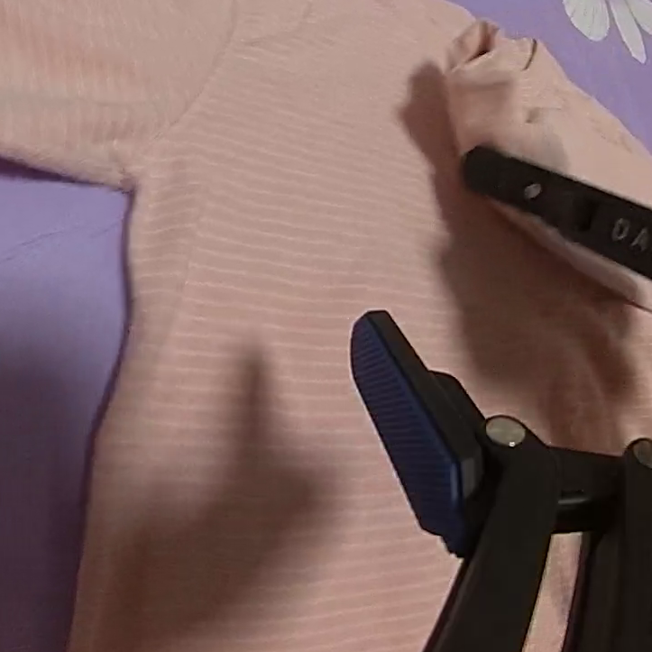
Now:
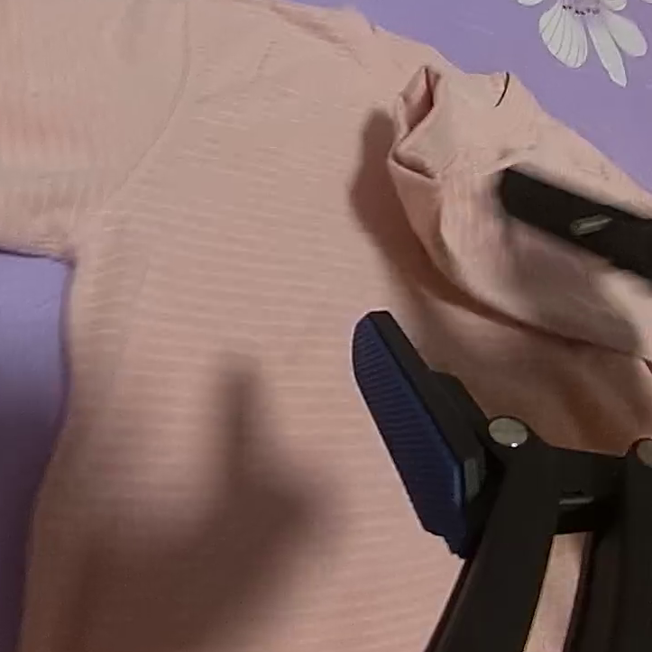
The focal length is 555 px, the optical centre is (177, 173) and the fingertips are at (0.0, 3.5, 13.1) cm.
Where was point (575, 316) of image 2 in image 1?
[601, 270]
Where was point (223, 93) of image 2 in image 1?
[272, 37]
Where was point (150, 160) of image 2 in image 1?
[205, 95]
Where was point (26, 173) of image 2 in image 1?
[85, 103]
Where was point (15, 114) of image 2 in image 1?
[71, 47]
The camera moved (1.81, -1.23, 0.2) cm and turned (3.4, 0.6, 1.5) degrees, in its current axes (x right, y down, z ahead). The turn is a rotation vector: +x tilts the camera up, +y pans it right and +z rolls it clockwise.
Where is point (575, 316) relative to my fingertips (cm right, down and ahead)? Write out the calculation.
Same point in image 1: (601, 270)
Lens distortion: too large to triangulate
Depth by eye ≈ 18.9 cm
Right of the camera ≈ 17.3 cm
Down from the camera ≈ 6.2 cm
From the fingertips = (right, down, depth) − fingertips = (17.3, 6.2, 18.9) − (0.0, 3.5, 13.1) = (17.3, 2.7, 5.8) cm
Is that point where the fingertips would close? no
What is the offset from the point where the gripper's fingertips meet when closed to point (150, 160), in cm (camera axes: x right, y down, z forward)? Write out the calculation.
Same point in image 1: (205, 95)
Lens distortion: small
With the camera's turn undone = (205, 95) rotated by (-3.4, -0.6, -1.5) degrees = (197, 128)
Parallax in x = 197 − 150 = 47 px
Pixels from centre = 197 − 177 = 20 px
Depth = (focal length × move right − pixels from centre × move ahead) ÷ parallax = (555 × 1.81 − 20 × 0.2) ÷ 47 = (1004.55 − 4) ÷ 47 = 1000.55 ÷ 47 = 21.3 cm
Right of the camera = (x − centre x) × depth ÷ focal length = (150 − 177) × 21.3 ÷ 555 = -1.0 cm
Down from the camera = (y − centre y) × depth ÷ focal length = (160 − 173) × 21.3 ÷ 555 = -0.5 cm
From the fingertips = (right, down, depth) − fingertips = (-1.0, -0.5, 21.3) − (0.0, 3.5, 13.1) = (-1.0, -4.0, 8.2) cm
Is that point where the fingertips would close? no
